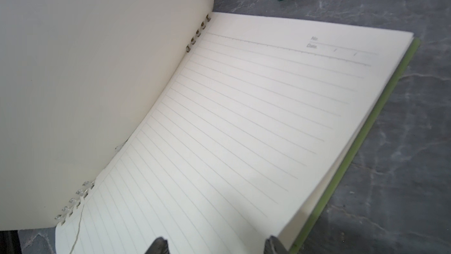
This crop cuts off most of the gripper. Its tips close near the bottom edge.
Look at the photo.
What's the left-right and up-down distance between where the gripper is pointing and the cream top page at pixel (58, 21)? 9.8 cm left, 8.2 cm up
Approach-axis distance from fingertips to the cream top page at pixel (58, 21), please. 8.2 cm
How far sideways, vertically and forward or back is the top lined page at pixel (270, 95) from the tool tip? 3.7 cm right, 3.7 cm up, 8.4 cm forward
